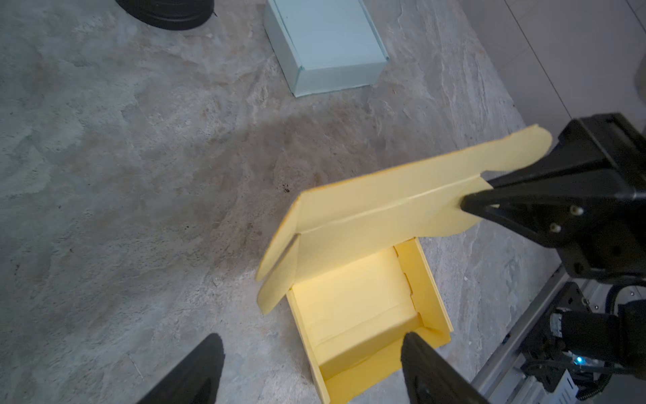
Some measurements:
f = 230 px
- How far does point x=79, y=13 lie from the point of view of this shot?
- 9.6 inches
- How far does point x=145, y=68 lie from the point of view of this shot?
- 10.0 inches
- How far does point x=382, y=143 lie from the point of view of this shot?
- 13.9 inches
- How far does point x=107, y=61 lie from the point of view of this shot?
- 9.6 inches
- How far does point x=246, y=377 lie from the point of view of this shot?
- 8.7 inches
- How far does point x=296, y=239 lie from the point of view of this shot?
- 5.2 inches
